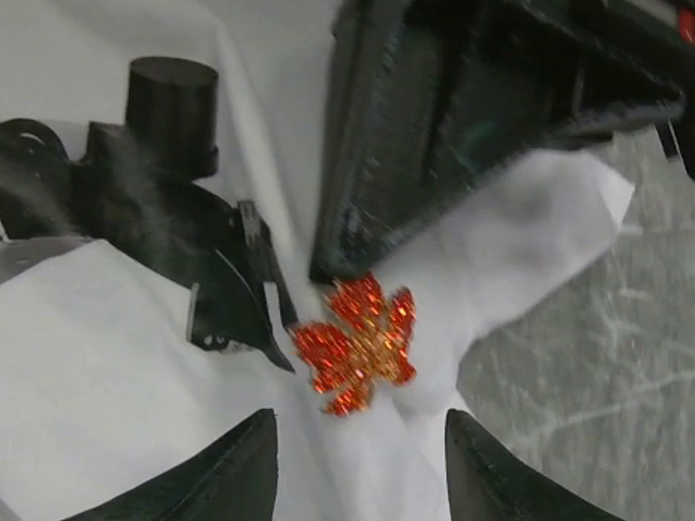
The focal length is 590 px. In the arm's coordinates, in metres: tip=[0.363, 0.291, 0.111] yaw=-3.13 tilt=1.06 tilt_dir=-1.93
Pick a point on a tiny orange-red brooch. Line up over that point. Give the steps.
Tiny orange-red brooch: pixel (354, 352)
Where the gripper would land: (322, 418)
Gap right in the picture ~ 0.008 m
Gap up in the picture ~ 0.019 m
Picture right, in the arm's axes = (cos(yaw), sin(yaw)) = (cos(-3.13), sin(-3.13)) = (-1.000, -0.012)
Picture up, in the arm's axes = (-sin(yaw), cos(yaw)) = (0.012, -1.000)
Move = gap right * picture right + gap up * picture up = 0.008 * (-1.000, -0.012) + 0.019 * (0.012, -1.000) = (-0.008, -0.019) m
Goal = tip + move = (0.363, 0.291) + (-0.008, -0.019) = (0.355, 0.272) m
Distance to move = sqrt((-0.008)**2 + (-0.019)**2) = 0.021 m
Lined up before the move (within 0.02 m)? 0.021 >= 0.02, so no
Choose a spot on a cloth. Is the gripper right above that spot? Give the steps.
Cloth: pixel (87, 395)
Where the gripper would land: (322, 418)
Gap right in the picture ~ -0.054 m
Gap up in the picture ~ 0.007 m
Picture right, in the arm's axes = (cos(yaw), sin(yaw)) = (cos(-3.13), sin(-3.13)) = (-1.000, -0.012)
Picture up, in the arm's axes = (-sin(yaw), cos(yaw)) = (0.012, -1.000)
Move = gap right * picture right + gap up * picture up = -0.054 * (-1.000, -0.012) + 0.007 * (0.012, -1.000) = (0.054, -0.006) m
Goal = tip + move = (0.363, 0.291) + (0.054, -0.006) = (0.417, 0.285) m
Distance to move = sqrt(0.054**2 + (-0.006)**2) = 0.054 m
Lined up (within 0.02 m)? 0.054 >= 0.02, so no
